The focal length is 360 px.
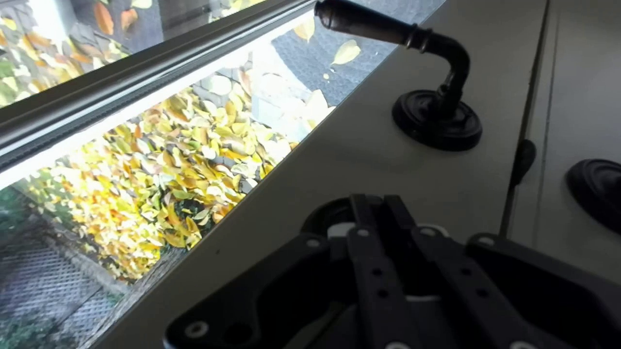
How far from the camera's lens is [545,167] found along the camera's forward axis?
0.245 metres

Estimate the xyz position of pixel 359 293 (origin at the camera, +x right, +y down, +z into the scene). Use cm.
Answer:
(1.2, 2.9, 9.0)

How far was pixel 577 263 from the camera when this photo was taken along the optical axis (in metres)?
0.191

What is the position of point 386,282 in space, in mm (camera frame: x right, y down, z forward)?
(19, 28, 94)

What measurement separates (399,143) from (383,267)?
0.508 feet

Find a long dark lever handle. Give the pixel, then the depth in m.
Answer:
(368, 24), 0.234 m

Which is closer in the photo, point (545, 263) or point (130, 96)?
point (545, 263)

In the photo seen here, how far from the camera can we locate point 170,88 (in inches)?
12.92

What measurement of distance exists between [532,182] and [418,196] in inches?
3.28

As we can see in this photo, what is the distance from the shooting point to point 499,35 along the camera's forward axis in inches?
16.01

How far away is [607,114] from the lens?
1.015 feet

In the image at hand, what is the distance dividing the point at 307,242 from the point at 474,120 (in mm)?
192

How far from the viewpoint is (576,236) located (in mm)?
205

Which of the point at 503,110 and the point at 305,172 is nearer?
the point at 305,172

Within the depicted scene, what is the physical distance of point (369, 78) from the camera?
29.4 centimetres

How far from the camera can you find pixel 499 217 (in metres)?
0.206

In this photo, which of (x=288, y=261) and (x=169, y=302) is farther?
(x=169, y=302)

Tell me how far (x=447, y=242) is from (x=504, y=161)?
0.152 metres

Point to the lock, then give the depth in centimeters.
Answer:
[320, 218], 18.3 centimeters
